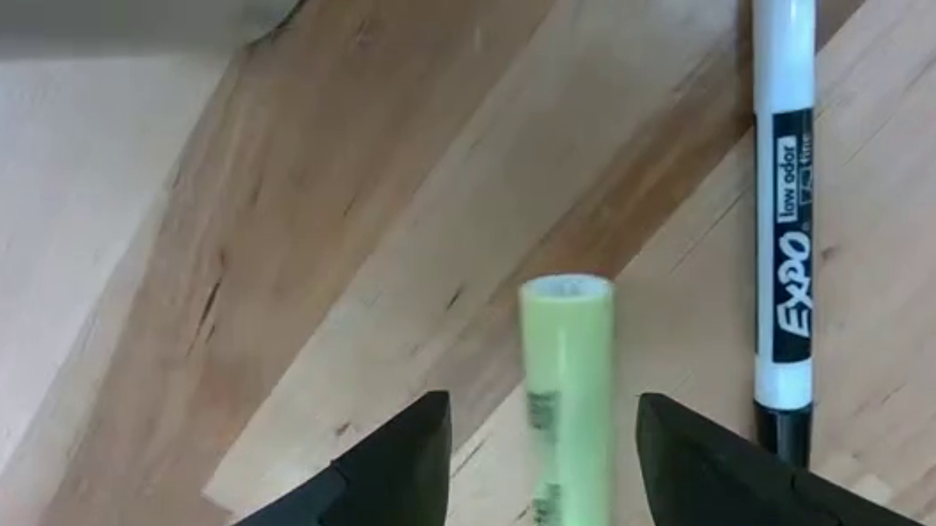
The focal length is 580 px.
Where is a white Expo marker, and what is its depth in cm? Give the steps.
Pixel: (782, 211)
Edges: (756, 233), (812, 233)
Apparent size = 812 − 756 = 56 px
Physical size ≈ 1.0 cm
Depth = focal length × physical size / apparent size = 580 × 1.0 / 56 = 10.4 cm
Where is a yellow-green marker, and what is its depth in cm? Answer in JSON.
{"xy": [568, 441], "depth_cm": 11.9}
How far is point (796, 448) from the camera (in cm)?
12.3
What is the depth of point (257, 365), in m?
0.133
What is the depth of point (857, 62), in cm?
10.5
